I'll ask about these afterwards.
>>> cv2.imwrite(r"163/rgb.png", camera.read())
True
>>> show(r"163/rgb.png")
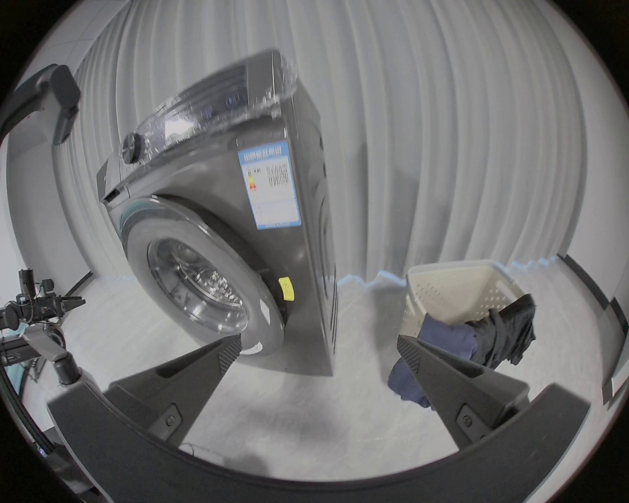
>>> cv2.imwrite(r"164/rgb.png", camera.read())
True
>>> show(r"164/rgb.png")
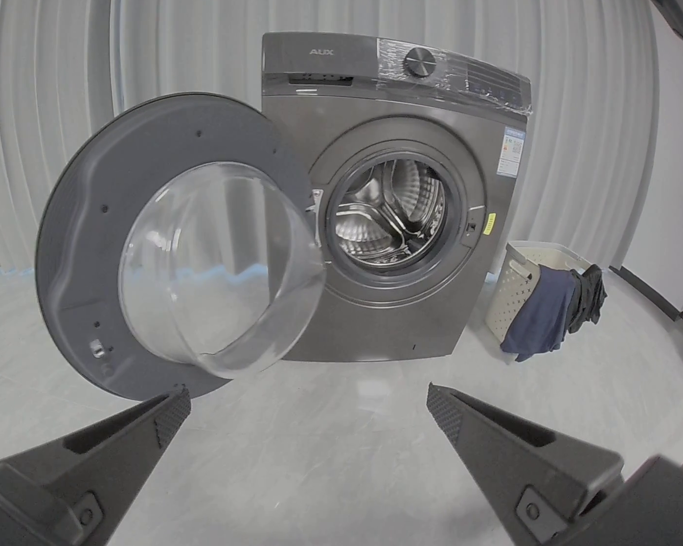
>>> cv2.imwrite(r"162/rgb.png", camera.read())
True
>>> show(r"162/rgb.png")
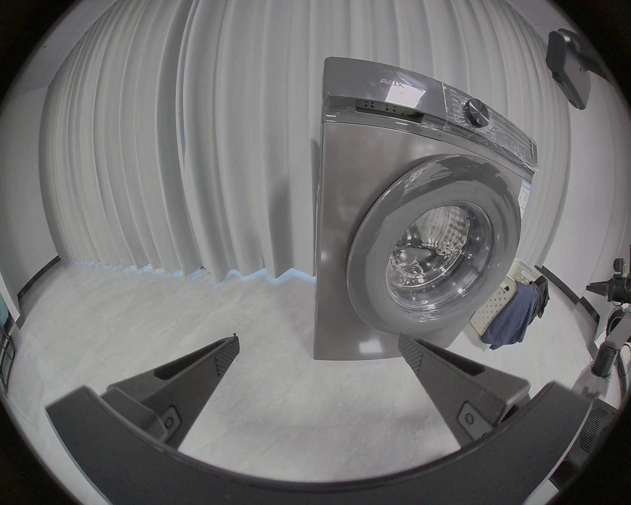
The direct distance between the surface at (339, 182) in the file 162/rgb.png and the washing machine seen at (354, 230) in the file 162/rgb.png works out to 95 millimetres.
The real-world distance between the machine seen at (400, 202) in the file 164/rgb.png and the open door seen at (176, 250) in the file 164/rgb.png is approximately 731 millimetres.
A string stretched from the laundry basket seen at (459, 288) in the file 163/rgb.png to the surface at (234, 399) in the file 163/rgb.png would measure 951 millimetres.
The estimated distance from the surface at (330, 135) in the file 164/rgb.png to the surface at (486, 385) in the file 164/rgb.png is 855 millimetres.
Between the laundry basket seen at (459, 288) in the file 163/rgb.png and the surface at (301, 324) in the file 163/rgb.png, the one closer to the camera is the surface at (301, 324) in the file 163/rgb.png.
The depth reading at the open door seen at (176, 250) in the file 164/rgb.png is 222 millimetres.
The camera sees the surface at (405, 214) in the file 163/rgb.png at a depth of 751 millimetres.
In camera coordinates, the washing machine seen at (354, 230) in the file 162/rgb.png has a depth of 325 millimetres.
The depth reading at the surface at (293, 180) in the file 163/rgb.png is 201 millimetres.
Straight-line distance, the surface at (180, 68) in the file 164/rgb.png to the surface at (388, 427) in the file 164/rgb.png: 1389 millimetres.
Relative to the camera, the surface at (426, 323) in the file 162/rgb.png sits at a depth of 425 millimetres.
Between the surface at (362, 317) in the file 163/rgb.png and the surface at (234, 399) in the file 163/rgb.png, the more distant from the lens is the surface at (362, 317) in the file 163/rgb.png.
